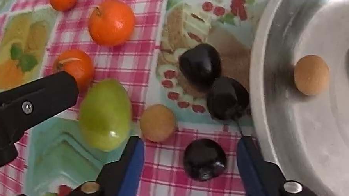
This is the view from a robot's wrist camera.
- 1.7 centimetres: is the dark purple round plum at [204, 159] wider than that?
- yes
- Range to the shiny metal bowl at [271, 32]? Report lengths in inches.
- 5.7 inches
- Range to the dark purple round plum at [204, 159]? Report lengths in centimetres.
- 13.8 centimetres
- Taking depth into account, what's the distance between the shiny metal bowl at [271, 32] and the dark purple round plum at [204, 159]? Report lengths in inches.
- 3.5 inches
